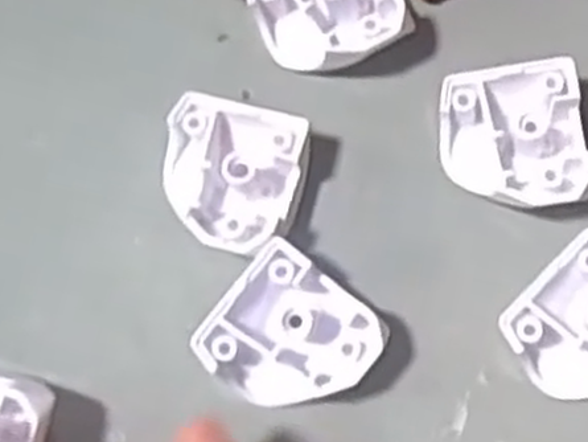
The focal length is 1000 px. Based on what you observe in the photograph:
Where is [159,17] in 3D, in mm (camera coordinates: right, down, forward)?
(-32, -48, 244)

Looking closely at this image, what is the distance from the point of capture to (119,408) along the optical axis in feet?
0.733

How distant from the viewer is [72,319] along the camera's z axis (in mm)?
228

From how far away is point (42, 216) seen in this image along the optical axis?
235mm

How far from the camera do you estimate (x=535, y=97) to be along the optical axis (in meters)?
0.214

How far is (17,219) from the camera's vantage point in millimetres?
235

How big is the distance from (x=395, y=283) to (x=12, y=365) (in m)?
0.085

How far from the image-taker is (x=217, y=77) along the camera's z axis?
23.8cm

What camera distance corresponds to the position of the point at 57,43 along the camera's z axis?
0.245 m

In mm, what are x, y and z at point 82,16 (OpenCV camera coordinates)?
(-50, -49, 247)

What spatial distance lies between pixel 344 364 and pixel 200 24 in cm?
8.9

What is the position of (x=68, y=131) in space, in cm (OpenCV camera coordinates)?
(-5.2, -2.1, 24.0)

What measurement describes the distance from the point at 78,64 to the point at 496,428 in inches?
5.04

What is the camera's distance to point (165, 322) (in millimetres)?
226

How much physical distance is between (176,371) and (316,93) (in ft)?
0.230

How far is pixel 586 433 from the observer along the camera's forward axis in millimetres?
211

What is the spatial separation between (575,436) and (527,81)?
0.077 metres

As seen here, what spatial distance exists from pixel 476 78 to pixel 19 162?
0.348 ft
